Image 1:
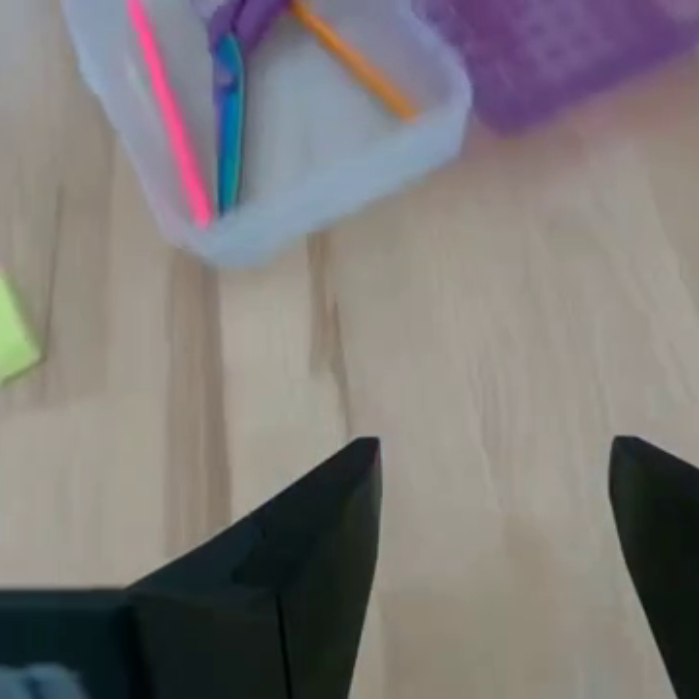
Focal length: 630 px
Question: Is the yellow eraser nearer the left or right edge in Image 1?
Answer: left

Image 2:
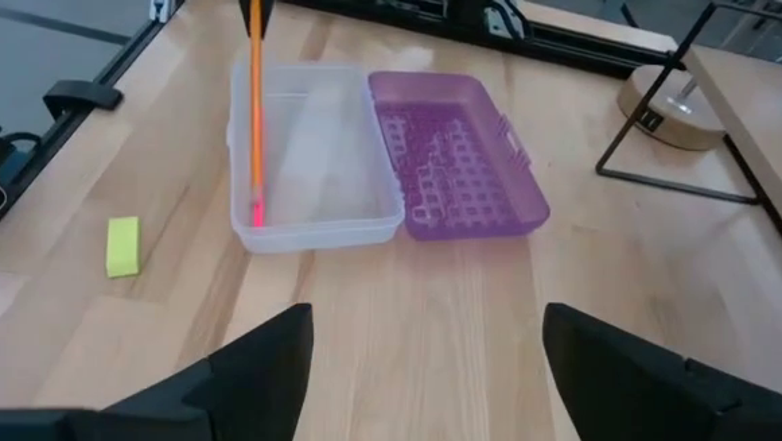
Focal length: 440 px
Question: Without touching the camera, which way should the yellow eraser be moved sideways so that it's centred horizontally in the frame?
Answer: right

